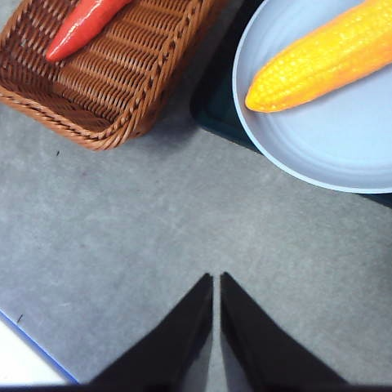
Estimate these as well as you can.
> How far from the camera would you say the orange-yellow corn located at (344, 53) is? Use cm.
24cm
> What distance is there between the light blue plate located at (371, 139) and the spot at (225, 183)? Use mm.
112mm
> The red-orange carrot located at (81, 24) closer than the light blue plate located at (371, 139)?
No
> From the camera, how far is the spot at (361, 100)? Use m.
0.26m
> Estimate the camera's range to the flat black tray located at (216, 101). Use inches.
12in
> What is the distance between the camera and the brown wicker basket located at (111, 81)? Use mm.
350mm
